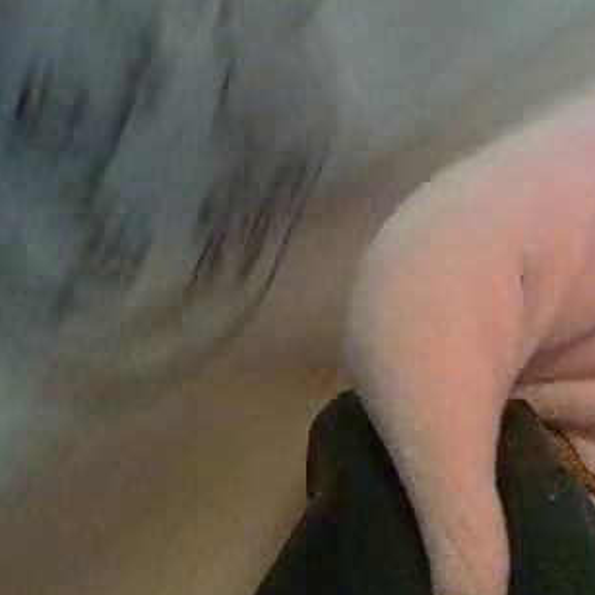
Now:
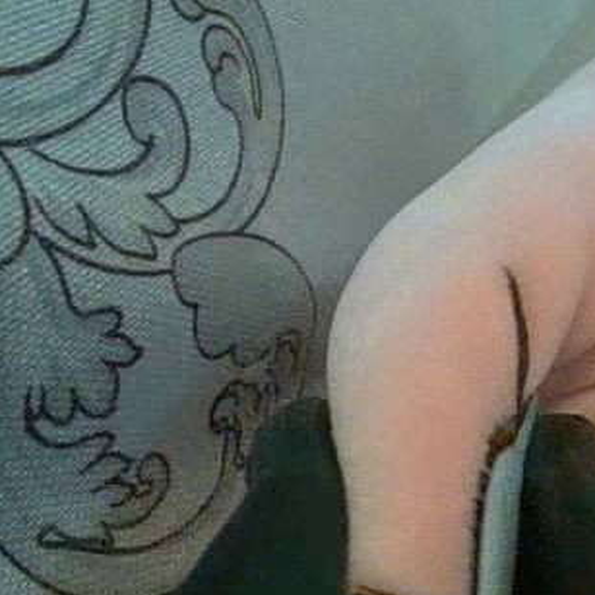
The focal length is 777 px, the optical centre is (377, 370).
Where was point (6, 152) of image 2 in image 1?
out of view
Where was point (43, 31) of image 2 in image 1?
out of view
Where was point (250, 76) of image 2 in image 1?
out of view
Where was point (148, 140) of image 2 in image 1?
out of view
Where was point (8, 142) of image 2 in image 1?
out of view
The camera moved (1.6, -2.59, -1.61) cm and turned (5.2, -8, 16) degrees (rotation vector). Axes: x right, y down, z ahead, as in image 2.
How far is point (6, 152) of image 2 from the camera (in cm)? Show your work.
Same point in image 1: out of view, so can't triangulate
Depth ≈ 12.0 cm
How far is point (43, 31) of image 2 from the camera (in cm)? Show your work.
Same point in image 1: out of view, so can't triangulate
Depth ≈ 12.7 cm
